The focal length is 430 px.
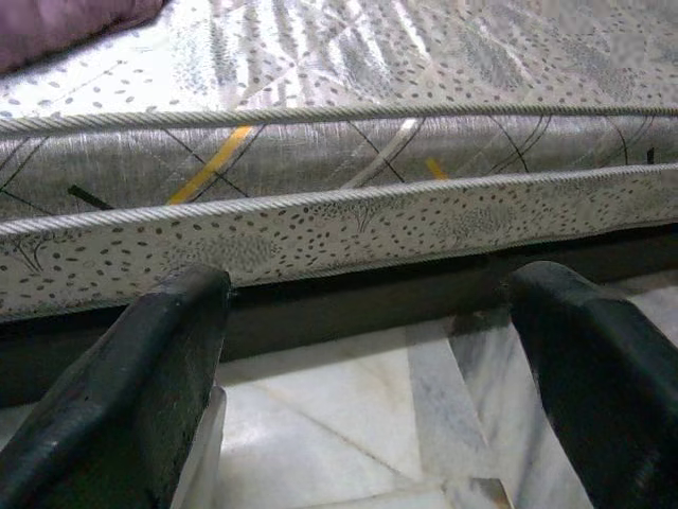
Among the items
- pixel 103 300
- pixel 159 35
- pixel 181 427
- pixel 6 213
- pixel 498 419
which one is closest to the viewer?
pixel 181 427

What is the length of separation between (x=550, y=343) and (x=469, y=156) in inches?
13.86

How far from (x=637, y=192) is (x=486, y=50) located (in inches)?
10.88

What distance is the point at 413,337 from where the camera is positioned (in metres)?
0.726

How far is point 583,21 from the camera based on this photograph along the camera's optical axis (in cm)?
56.0

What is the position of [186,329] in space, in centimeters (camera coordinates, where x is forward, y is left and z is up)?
(7.3, 2.6, -1.3)

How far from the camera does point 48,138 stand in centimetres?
28.5

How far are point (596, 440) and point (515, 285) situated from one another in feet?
0.125

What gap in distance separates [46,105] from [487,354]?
694mm

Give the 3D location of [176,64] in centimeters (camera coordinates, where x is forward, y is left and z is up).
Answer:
(34.8, 13.3, 15.2)

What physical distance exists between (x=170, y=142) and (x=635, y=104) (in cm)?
48.2

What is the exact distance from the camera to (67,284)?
0.375 m

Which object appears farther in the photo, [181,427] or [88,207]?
[88,207]

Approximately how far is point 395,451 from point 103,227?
49.5cm

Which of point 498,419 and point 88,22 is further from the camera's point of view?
point 498,419

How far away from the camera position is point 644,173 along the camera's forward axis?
514mm

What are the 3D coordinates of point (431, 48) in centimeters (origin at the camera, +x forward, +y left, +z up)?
(44.4, -9.4, 21.0)

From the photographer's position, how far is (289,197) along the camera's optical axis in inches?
14.50

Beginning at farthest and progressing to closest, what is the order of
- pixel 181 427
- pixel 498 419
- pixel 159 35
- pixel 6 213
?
pixel 498 419
pixel 159 35
pixel 6 213
pixel 181 427

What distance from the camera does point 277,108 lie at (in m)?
0.336

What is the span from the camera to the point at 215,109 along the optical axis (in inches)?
12.92

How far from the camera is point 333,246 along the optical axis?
0.445 m
